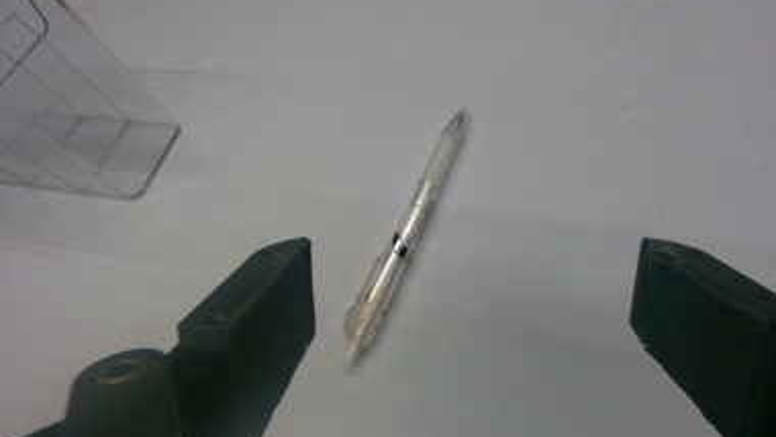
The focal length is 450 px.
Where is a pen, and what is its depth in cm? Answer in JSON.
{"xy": [362, 323], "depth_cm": 19.7}
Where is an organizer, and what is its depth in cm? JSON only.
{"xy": [88, 129], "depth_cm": 25.4}
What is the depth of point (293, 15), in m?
0.322
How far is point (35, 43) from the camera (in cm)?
21.5
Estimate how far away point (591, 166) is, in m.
0.224
